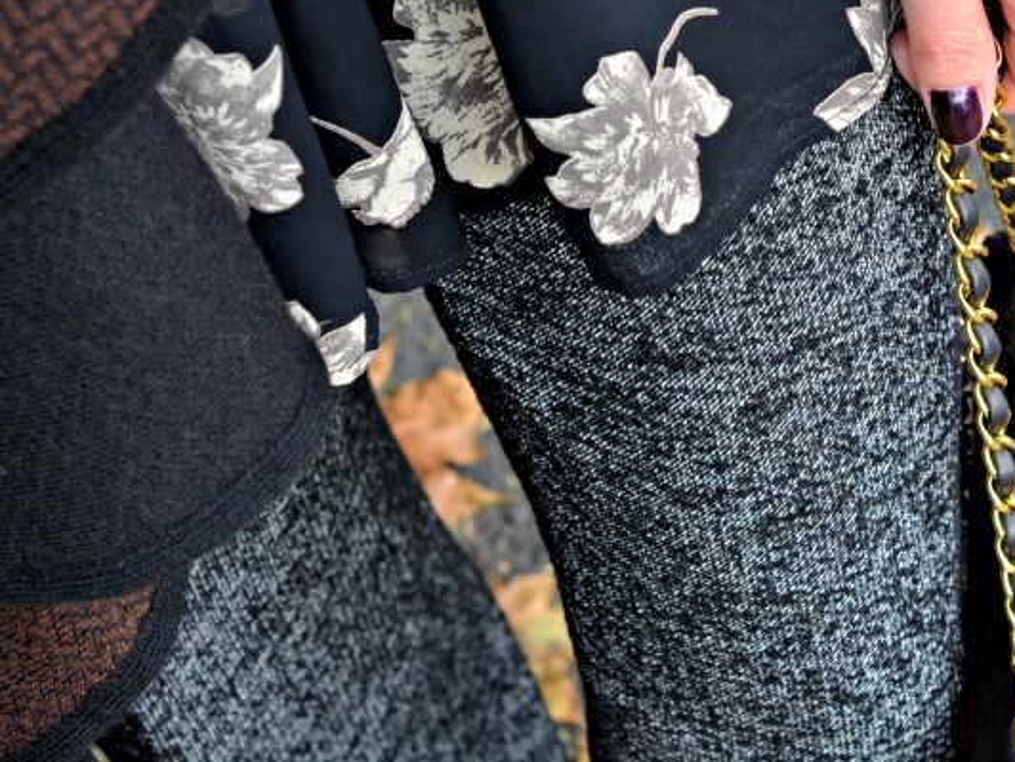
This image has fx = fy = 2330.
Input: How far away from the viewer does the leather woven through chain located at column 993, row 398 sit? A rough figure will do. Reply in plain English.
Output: The camera is 80 cm from the leather woven through chain located at column 993, row 398.
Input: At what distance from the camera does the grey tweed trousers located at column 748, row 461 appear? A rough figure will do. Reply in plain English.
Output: Maybe 76 cm.
